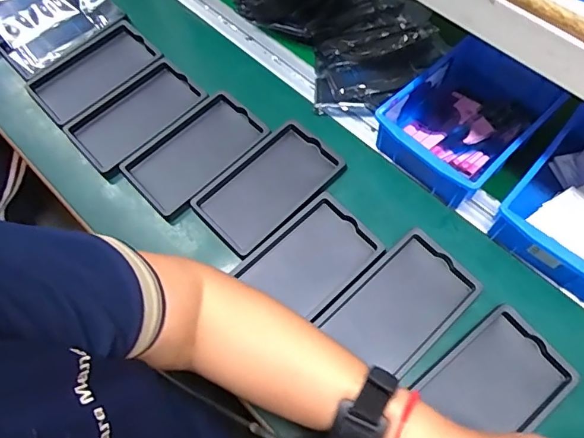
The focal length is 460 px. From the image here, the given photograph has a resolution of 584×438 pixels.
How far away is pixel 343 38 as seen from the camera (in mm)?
602

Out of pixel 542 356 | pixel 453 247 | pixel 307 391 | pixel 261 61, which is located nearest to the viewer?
pixel 307 391

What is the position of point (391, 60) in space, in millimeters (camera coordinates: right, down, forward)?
(126, -200, 586)

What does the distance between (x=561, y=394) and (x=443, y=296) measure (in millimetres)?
131

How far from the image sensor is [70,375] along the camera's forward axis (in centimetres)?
24.4

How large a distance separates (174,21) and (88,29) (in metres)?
0.117

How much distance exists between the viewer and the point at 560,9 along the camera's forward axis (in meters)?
0.325

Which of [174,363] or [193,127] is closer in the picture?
[174,363]

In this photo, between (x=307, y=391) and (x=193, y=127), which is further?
(x=193, y=127)

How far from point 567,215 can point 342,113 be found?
268mm

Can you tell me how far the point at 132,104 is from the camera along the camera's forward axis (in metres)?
0.586

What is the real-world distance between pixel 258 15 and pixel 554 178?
422 mm

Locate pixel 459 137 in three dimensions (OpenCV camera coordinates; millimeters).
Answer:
(191, -93, 527)

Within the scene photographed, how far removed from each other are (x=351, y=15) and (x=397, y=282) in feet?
1.193

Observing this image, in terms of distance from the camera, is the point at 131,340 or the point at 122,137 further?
the point at 122,137

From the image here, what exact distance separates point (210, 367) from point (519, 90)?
46.9 cm

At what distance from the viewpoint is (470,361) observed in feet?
1.448

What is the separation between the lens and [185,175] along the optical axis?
1.832ft

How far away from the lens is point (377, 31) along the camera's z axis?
60.0 centimetres

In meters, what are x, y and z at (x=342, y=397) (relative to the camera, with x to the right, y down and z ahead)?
(0.035, 0.125, 0.324)

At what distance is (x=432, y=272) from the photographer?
473 mm

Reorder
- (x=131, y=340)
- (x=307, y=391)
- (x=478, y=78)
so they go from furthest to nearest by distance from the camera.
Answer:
(x=478, y=78), (x=307, y=391), (x=131, y=340)

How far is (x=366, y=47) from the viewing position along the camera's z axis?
0.596 meters
